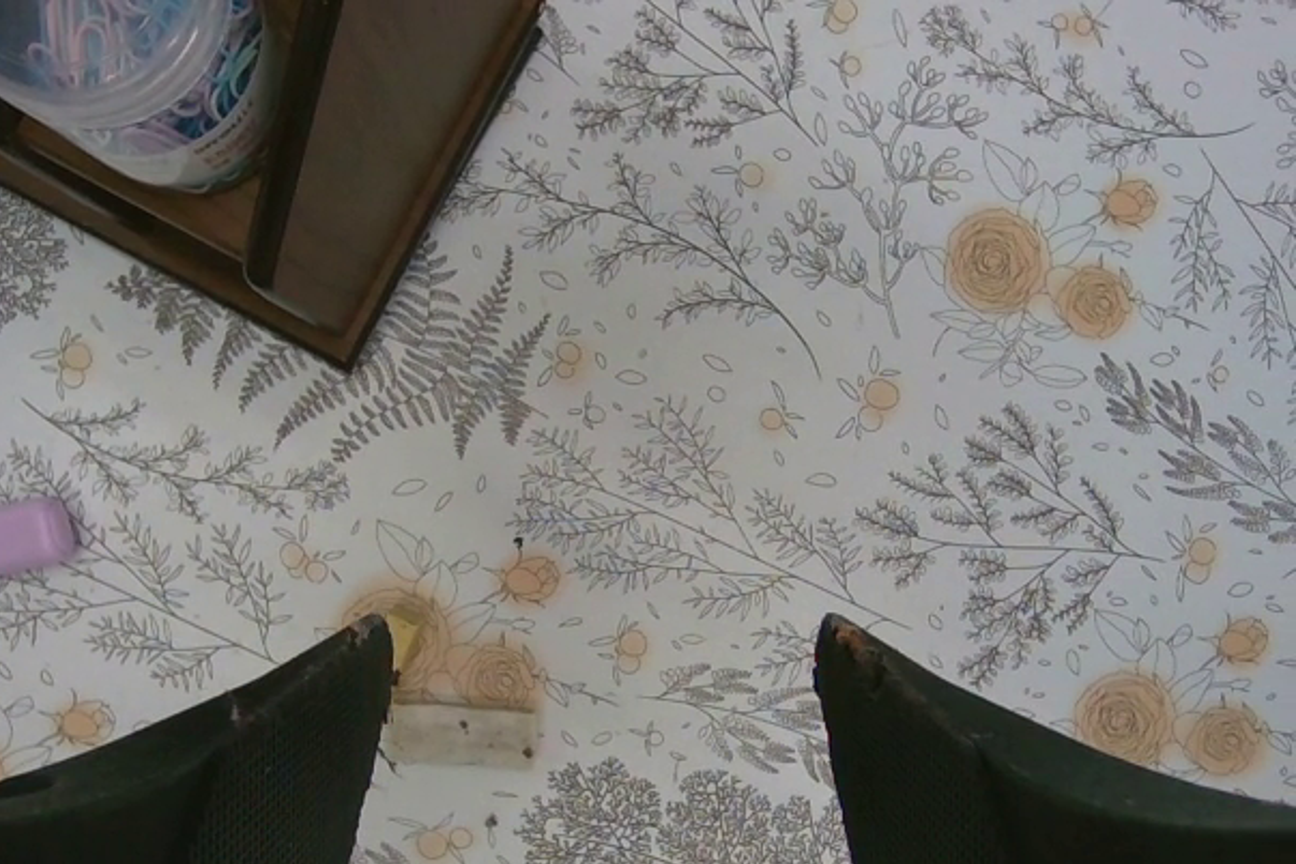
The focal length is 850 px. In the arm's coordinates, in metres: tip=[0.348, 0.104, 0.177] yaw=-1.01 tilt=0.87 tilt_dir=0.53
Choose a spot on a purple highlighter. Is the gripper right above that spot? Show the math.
Purple highlighter: at (29, 536)
Spot straight below the gripper: (591, 575)
Gap right in the image ≈ -0.193 m
Gap up in the image ≈ 0.014 m
Image right, in the arm's axes = (cos(yaw), sin(yaw)) = (cos(-1.01), sin(-1.01)) = (0.532, -0.847)
Image up, in the arm's axes = (-sin(yaw), cos(yaw)) = (0.847, 0.532)
Move = gap right × image right + gap up × image up = -0.193 × (0.532, -0.847) + 0.014 × (0.847, 0.532) = (-0.091, 0.171) m
Goal = tip + move = (0.348, 0.104) + (-0.091, 0.171) = (0.257, 0.275) m
Length of the move = √((-0.091)² + 0.171²) = 0.194 m
Lined up (within 0.02 m)? 0.194 ≥ 0.02, so no
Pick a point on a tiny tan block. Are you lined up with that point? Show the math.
Tiny tan block: at (452, 736)
Spot straight below the gripper: (591, 575)
Gap right in the image ≈ -0.050 m
Gap up in the image ≈ -0.057 m
Image right, in the arm's axes = (cos(yaw), sin(yaw)) = (cos(-1.01), sin(-1.01)) = (0.532, -0.847)
Image up, in the arm's axes = (-sin(yaw), cos(yaw)) = (0.847, 0.532)
Move = gap right × image right + gap up × image up = -0.050 × (0.532, -0.847) + (-0.057) × (0.847, 0.532) = (-0.075, 0.012) m
Goal = tip + move = (0.348, 0.104) + (-0.075, 0.012) = (0.273, 0.116) m
Length of the move = √((-0.075)² + 0.012²) = 0.076 m
Lined up (within 0.02 m)? 0.076 ≥ 0.02, so no
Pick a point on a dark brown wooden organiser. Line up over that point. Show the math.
Dark brown wooden organiser: at (396, 84)
Spot straight below the gripper: (591, 575)
Gap right in the image ≈ -0.055 m
Gap up in the image ≈ 0.138 m
Image right, in the arm's axes = (cos(yaw), sin(yaw)) = (cos(-1.01), sin(-1.01)) = (0.532, -0.847)
Image up, in the arm's axes = (-sin(yaw), cos(yaw)) = (0.847, 0.532)
Move = gap right × image right + gap up × image up = -0.055 × (0.532, -0.847) + 0.138 × (0.847, 0.532) = (0.088, 0.120) m
Goal = tip + move = (0.348, 0.104) + (0.088, 0.120) = (0.436, 0.224) m
Length of the move = √(0.088² + 0.120²) = 0.149 m
Already lined up (within 0.02 m)? 0.149 ≥ 0.02, so no
